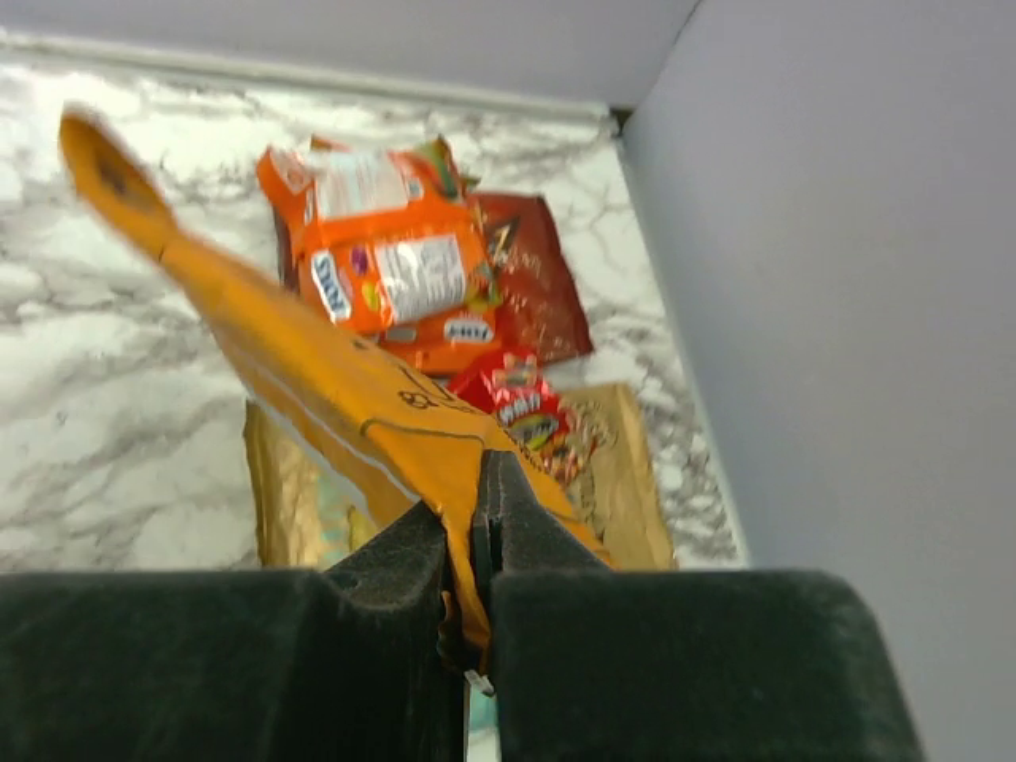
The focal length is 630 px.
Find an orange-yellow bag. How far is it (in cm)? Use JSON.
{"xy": [386, 237], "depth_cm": 40.3}
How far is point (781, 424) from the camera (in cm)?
49.2
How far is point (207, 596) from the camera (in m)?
0.033
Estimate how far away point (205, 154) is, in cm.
47.9
